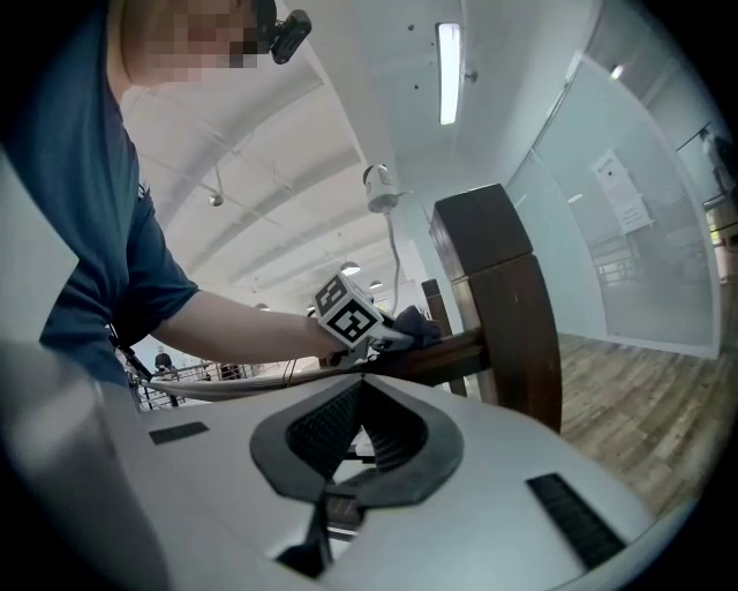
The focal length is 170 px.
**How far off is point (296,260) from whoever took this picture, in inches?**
194.8 in.

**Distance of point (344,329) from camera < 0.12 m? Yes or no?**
No.

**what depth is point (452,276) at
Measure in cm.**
34.9 cm.

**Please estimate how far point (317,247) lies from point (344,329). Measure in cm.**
488.7 cm.

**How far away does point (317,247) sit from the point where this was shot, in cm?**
473.1 cm.

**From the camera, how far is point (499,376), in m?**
0.241 m.

